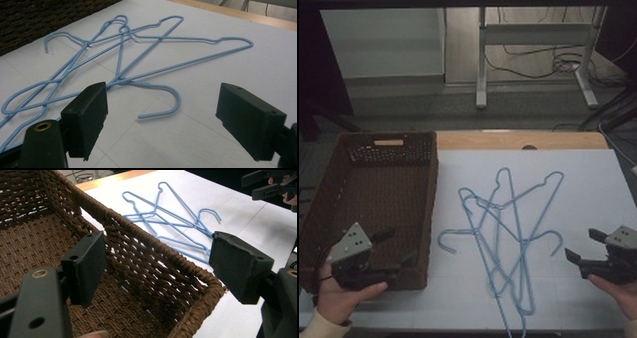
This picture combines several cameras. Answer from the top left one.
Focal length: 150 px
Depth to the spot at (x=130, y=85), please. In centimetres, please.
22.3 cm

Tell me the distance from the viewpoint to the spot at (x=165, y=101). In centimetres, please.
20.3 cm

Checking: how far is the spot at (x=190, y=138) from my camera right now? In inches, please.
6.6 in

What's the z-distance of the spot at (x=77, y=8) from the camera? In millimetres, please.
350 mm

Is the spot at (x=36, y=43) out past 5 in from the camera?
Yes

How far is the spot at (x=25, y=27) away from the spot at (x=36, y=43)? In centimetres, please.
3.2 cm

